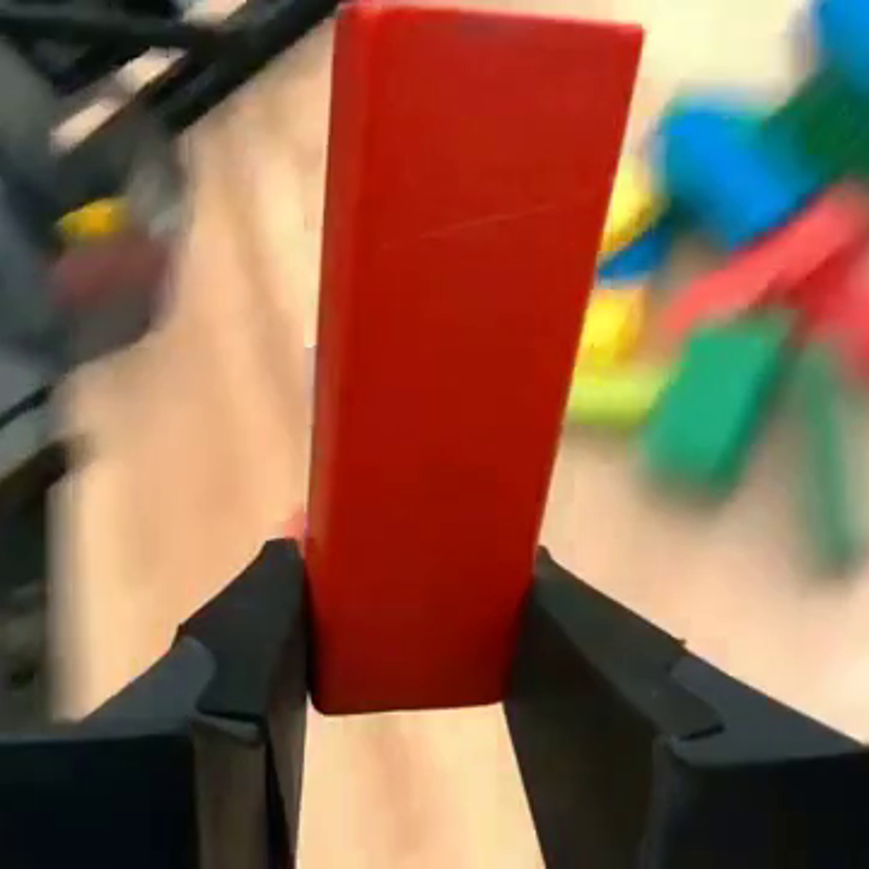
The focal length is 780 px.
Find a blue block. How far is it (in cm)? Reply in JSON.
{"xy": [742, 182], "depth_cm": 30.1}
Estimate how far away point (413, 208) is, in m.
0.072
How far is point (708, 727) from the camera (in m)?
0.060
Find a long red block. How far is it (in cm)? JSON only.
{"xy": [479, 97], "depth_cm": 6.9}
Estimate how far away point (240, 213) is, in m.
0.545
